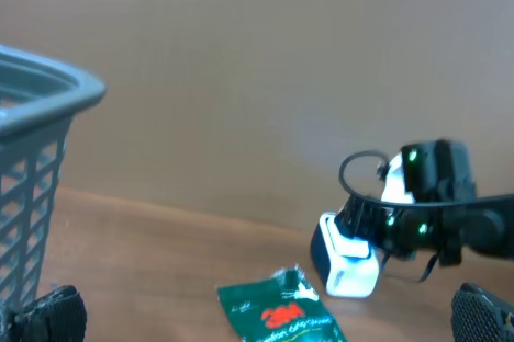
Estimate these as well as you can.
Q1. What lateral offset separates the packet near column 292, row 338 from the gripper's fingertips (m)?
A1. right: 0.027 m

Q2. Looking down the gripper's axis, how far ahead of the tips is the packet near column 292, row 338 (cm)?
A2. 22.7 cm

